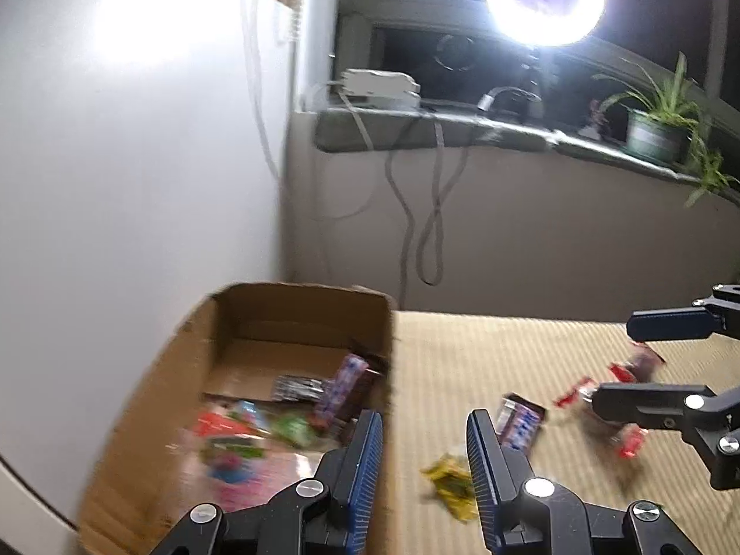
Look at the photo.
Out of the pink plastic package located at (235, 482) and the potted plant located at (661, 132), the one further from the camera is the potted plant.
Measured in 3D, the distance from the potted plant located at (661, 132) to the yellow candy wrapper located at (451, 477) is 82.0 cm.
